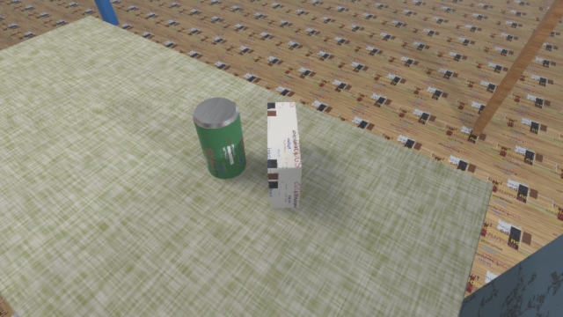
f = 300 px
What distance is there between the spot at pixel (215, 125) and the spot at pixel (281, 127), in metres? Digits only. 0.095
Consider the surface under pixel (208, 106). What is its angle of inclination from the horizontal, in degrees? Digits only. 0
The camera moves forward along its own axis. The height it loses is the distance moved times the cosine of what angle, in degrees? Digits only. 41
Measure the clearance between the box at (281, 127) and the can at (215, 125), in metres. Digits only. 0.039
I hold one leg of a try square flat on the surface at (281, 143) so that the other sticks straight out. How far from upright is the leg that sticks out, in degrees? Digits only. 0
